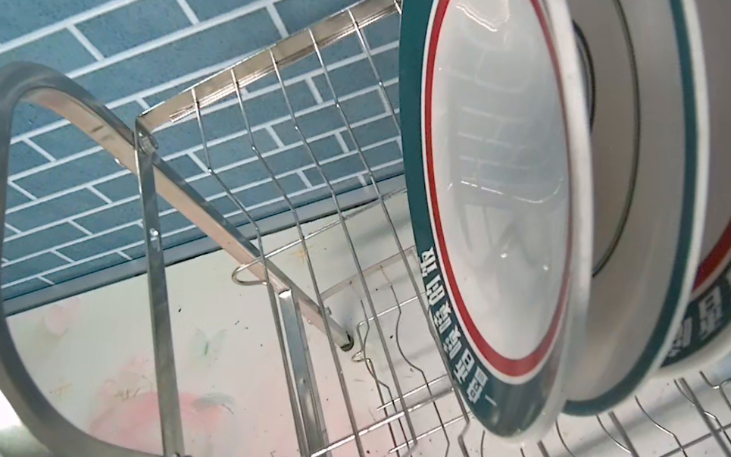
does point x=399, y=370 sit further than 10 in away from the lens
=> yep
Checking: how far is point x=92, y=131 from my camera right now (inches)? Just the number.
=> 9.9
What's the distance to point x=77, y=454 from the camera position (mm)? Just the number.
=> 158
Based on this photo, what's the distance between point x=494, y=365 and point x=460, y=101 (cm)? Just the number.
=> 10.2
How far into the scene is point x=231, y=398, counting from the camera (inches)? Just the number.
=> 22.2
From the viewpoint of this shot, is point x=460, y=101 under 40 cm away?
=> yep
